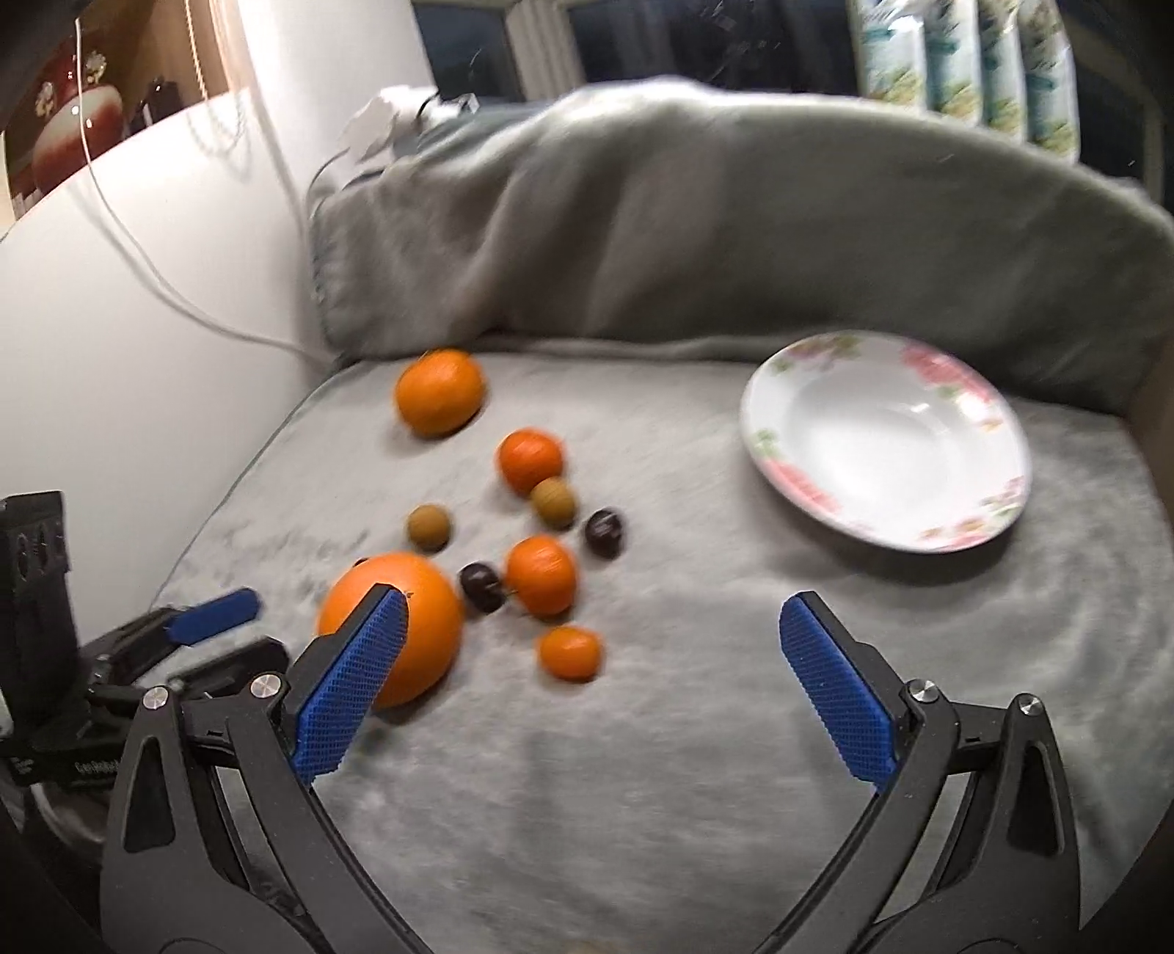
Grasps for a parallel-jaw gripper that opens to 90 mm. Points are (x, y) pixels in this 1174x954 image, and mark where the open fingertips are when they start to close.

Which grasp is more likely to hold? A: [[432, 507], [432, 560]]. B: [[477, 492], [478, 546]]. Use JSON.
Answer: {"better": "A", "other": "misses"}

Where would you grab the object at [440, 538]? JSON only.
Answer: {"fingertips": [[427, 573], [432, 497]]}

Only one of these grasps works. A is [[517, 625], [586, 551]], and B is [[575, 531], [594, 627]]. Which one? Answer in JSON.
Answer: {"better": "A", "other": "slips"}

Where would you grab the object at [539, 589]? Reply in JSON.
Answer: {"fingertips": [[497, 611], [596, 556]]}

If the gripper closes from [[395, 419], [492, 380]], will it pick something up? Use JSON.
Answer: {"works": true}

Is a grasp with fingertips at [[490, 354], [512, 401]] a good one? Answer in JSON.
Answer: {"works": false, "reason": "misses"}

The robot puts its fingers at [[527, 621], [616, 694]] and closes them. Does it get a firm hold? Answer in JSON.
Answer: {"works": false, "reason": "blocked"}

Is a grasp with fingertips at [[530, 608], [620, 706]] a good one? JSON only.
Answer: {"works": false, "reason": "blocked"}

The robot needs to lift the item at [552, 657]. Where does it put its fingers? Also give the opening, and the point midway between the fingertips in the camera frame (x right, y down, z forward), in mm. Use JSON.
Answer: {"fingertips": [[506, 639], [644, 666]], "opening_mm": 68, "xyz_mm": [-9, 86, 192]}

